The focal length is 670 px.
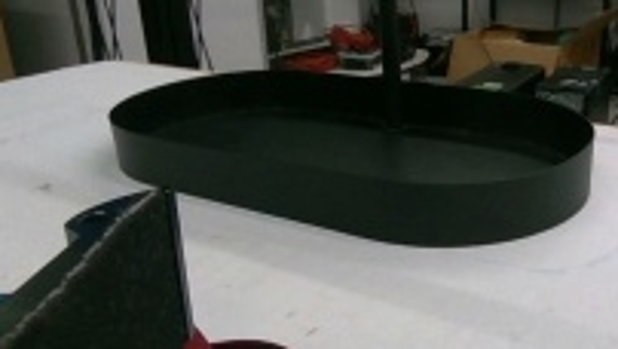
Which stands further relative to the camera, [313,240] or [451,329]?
[313,240]

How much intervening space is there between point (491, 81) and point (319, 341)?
5.541ft

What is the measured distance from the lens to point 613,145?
39.0 cm

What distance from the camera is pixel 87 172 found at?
42.0 cm

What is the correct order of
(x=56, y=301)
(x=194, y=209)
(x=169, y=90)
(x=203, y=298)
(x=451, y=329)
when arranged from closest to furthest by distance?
(x=56, y=301) < (x=451, y=329) < (x=203, y=298) < (x=194, y=209) < (x=169, y=90)

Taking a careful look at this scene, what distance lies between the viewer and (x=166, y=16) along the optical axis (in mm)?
1407

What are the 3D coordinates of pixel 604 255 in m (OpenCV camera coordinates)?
(0.125, 0.034, 0.266)

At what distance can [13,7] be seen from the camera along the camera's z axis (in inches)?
95.95

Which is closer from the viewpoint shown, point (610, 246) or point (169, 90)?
point (610, 246)

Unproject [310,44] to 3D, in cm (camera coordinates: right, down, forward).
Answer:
(2.1, -65.9, 343.7)

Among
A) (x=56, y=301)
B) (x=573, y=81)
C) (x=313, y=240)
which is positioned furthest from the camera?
(x=573, y=81)

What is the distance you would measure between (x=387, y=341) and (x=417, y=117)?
24.2 cm

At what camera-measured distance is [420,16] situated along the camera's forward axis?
3.66 meters

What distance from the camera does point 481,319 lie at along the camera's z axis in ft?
0.76

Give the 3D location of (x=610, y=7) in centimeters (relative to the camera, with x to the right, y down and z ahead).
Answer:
(135.5, -75.6, 283.8)

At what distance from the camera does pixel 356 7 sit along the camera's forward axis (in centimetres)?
351.3

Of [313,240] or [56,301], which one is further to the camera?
[313,240]

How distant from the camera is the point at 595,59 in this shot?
2.75 meters

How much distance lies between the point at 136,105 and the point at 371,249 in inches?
9.14

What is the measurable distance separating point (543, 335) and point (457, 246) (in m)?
0.07

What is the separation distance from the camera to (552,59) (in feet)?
8.26

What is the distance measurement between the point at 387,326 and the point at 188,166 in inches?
6.54

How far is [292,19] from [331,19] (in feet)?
0.65
